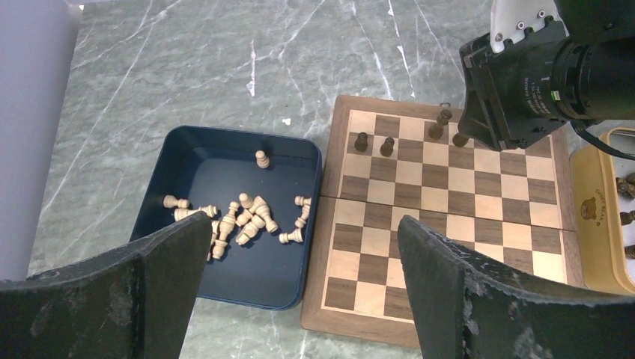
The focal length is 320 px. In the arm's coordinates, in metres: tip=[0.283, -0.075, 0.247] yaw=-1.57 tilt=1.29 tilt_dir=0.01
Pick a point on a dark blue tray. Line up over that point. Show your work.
Dark blue tray: pixel (217, 168)
Spot straight below the gripper: (314, 275)
Offset right in the image: about -0.127 m
Offset up in the image: about 0.135 m
Image right, in the arm's axes = (cos(yaw), sin(yaw)) = (cos(-1.57), sin(-1.57)) = (0.001, -1.000)
Image up, in the arm's axes = (-sin(yaw), cos(yaw)) = (1.000, 0.001)
Move = offset right * image right + offset up * image up = -0.127 * (0.001, -1.000) + 0.135 * (1.000, 0.001) = (0.135, 0.127) m
New position = tip + move = (0.283, -0.075) + (0.135, 0.127) = (0.418, 0.052) m
Length of the move = sqrt(0.135^2 + 0.127^2) = 0.185 m
Lined up already (within 0.02 m)? 0.185 >= 0.02, so no
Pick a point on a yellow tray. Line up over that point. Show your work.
Yellow tray: pixel (595, 224)
Spot straight below the gripper: (314, 275)
Offset right in the image: about 0.311 m
Offset up in the image: about 0.055 m
Image right, in the arm's axes = (cos(yaw), sin(yaw)) = (cos(-1.57), sin(-1.57)) = (0.001, -1.000)
Image up, in the arm's axes = (-sin(yaw), cos(yaw)) = (1.000, 0.001)
Move = offset right * image right + offset up * image up = 0.311 * (0.001, -1.000) + 0.055 * (1.000, 0.001) = (0.055, -0.311) m
New position = tip + move = (0.283, -0.075) + (0.055, -0.311) = (0.338, -0.386) m
Length of the move = sqrt(0.055^2 + (-0.311)^2) = 0.316 m
Lined up already (within 0.02 m)? 0.316 >= 0.02, so no
